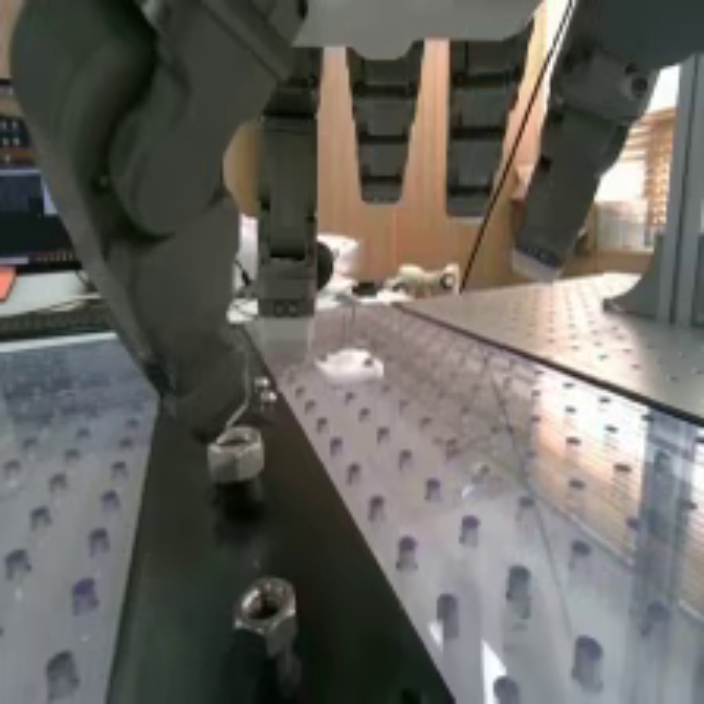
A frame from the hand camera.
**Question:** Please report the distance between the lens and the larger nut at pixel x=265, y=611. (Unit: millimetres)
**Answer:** 95

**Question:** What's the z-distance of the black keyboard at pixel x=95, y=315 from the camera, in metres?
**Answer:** 0.877

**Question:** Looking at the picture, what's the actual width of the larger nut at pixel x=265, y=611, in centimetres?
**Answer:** 1.3

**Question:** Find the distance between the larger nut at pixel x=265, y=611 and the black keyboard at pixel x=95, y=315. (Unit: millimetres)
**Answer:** 941

